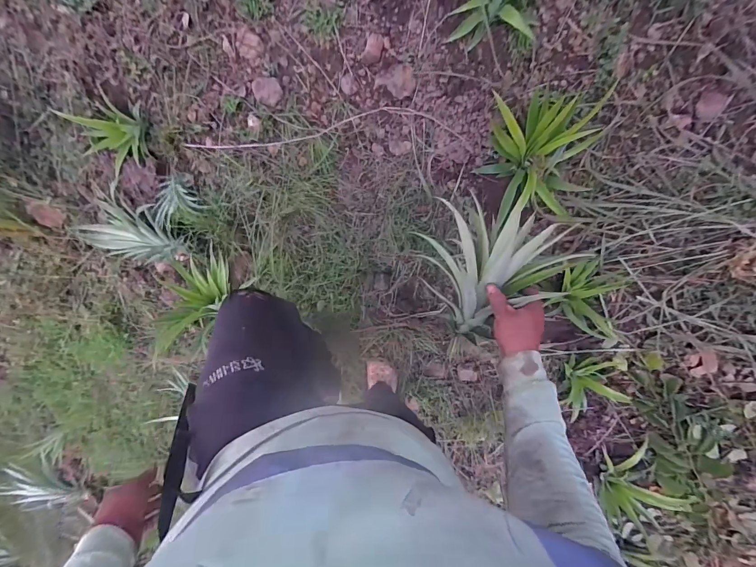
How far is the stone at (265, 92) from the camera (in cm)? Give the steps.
Opposite edges: (252, 91), (283, 91)
Real span ~ 8.9 cm
Span in pixels = 283 - 252 = 31 px
Focal length ~ 360 px
Distance from the camera = focal length * real span / span in pixels = 360 * 8.9 / 31 = 103.4 cm
